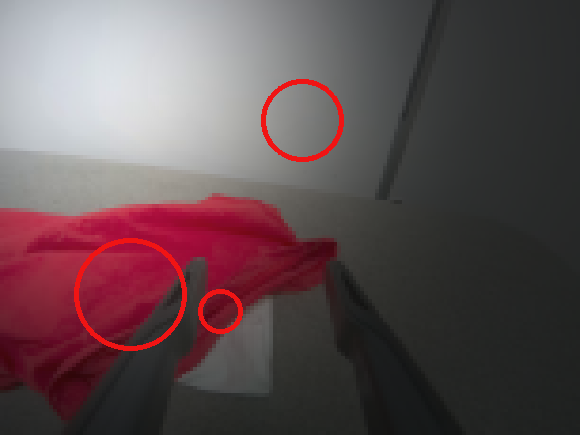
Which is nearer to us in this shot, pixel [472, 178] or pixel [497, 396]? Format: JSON {"value": "pixel [497, 396]"}
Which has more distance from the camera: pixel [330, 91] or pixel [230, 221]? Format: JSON {"value": "pixel [330, 91]"}
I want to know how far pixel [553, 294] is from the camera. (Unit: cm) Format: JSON {"value_cm": 33.7}
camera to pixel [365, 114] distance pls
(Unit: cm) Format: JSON {"value_cm": 60.5}
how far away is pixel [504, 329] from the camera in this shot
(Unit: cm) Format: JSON {"value_cm": 27.6}
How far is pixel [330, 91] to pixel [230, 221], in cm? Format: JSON {"value_cm": 41.8}
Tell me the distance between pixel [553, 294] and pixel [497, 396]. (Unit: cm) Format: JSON {"value_cm": 18.4}
